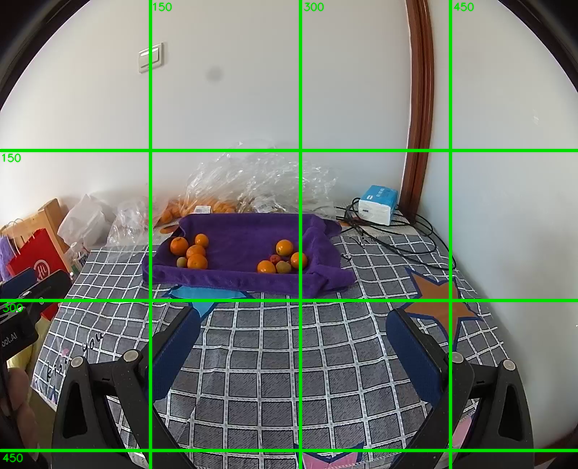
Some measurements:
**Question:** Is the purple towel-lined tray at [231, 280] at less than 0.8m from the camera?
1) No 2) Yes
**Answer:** 2) Yes

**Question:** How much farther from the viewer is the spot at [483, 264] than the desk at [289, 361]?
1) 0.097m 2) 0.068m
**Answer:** 1) 0.097m

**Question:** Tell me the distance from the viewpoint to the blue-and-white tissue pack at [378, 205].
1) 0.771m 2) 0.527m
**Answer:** 2) 0.527m

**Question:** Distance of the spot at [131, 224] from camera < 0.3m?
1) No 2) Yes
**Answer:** 1) No

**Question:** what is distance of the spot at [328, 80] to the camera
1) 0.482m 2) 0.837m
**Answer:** 1) 0.482m

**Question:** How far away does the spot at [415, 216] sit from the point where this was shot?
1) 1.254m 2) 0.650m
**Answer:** 2) 0.650m

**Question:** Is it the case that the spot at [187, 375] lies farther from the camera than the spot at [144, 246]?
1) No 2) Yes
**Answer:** 1) No

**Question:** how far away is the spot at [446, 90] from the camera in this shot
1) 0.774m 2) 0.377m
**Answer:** 2) 0.377m

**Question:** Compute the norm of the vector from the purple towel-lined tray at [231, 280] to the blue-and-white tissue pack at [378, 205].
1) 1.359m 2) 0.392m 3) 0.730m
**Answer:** 2) 0.392m

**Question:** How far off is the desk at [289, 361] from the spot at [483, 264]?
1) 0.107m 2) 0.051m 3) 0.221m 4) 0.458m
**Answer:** 4) 0.458m

